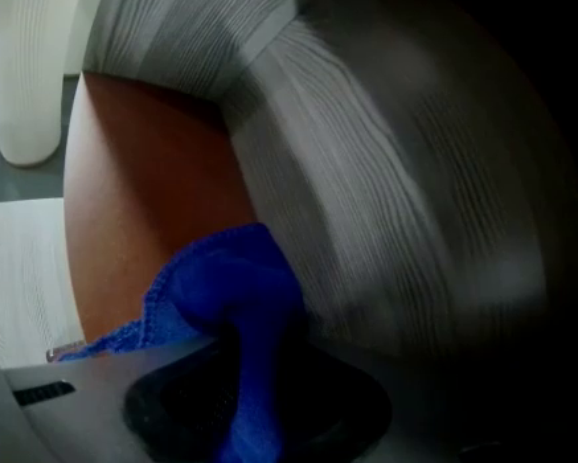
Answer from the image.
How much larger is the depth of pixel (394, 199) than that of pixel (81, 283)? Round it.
about 4cm
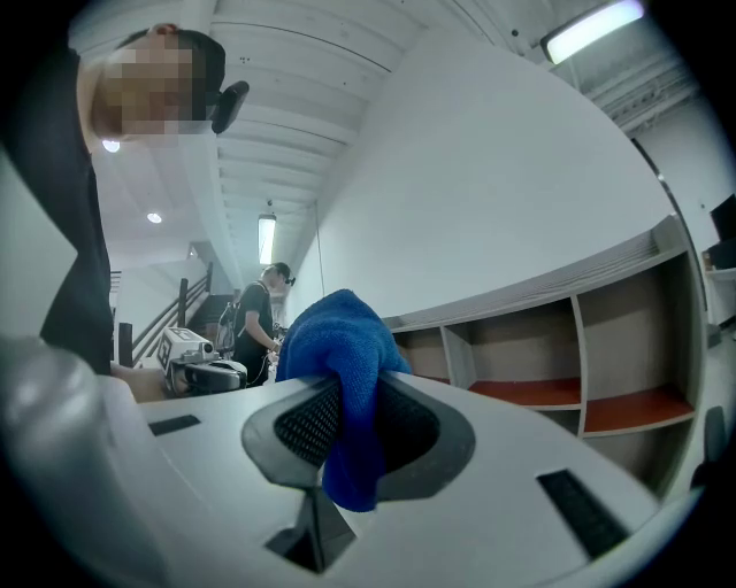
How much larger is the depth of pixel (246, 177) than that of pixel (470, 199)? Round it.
about 95cm
